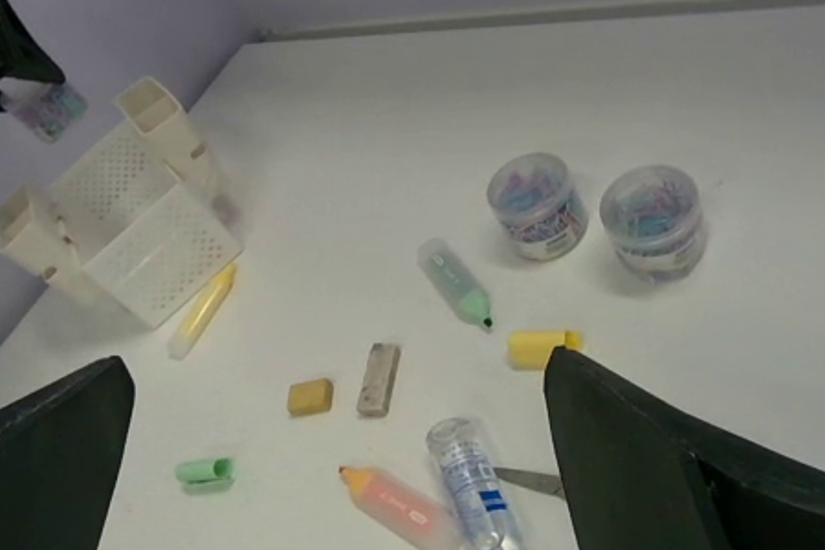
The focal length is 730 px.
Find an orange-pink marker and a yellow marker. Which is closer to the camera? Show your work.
Orange-pink marker: at (418, 519), depth ≈ 44.1 cm
Yellow marker: at (198, 318), depth ≈ 66.6 cm
Comparison: 44.1 < 66.6
Answer: orange-pink marker
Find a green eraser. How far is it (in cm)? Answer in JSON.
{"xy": [219, 468], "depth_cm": 54.5}
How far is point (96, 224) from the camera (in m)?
0.824
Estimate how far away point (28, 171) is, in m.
0.846
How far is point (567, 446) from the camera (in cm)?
13.5
